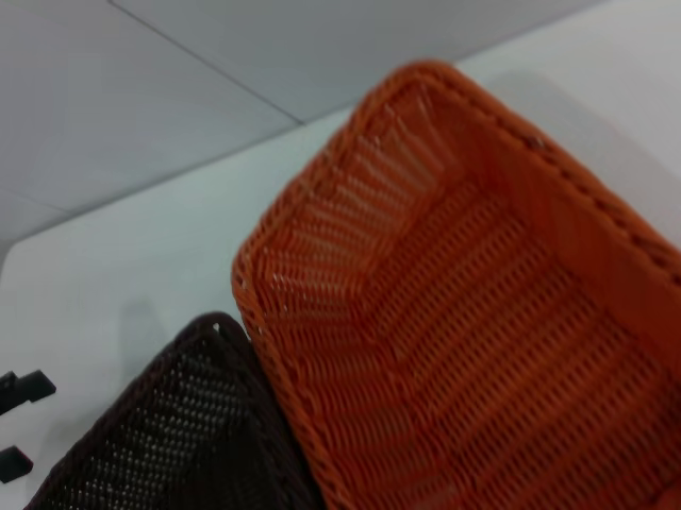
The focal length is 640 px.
Along the viewing direction, how far away is point [31, 431]? I need it in inches. Round it. Write numbers in words. Twenty-three inches
Could you check which is nearer to the camera, the orange basket @ [479, 320] or the brown basket @ [161, 447]? The orange basket
How much distance separates the camera from point [650, 482]? I need it in inches. Round it. Write numbers in words. Twelve inches
